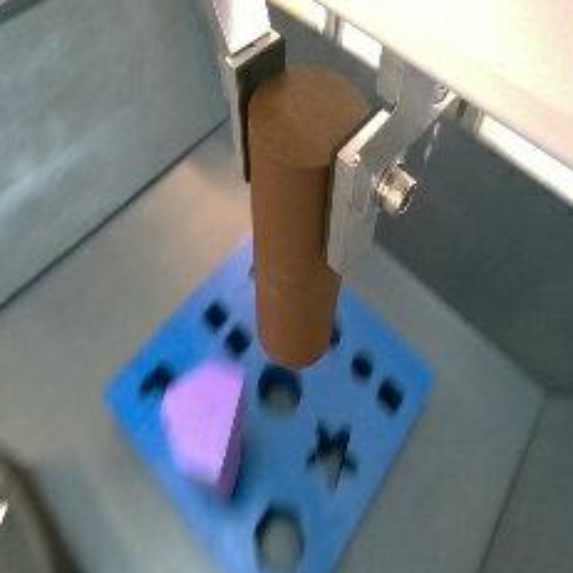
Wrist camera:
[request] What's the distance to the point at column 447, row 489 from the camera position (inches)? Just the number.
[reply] 15.1
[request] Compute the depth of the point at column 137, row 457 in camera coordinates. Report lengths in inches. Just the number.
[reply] 15.3
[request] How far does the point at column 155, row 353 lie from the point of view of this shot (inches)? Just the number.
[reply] 15.0
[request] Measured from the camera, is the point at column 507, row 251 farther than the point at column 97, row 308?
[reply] no
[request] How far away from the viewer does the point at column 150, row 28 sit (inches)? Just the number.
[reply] 20.9
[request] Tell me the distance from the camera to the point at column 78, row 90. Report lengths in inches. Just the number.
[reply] 19.2
